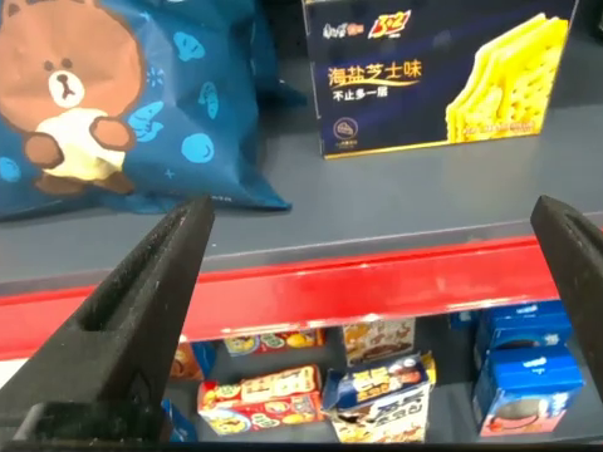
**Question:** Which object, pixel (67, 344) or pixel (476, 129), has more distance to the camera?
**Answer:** Pixel (476, 129).

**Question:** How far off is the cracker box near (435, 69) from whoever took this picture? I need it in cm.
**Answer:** About 26.1 centimetres.

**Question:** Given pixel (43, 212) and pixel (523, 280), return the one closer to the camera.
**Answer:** Pixel (523, 280).

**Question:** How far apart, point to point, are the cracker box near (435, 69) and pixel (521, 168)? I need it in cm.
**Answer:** About 9.1 centimetres.

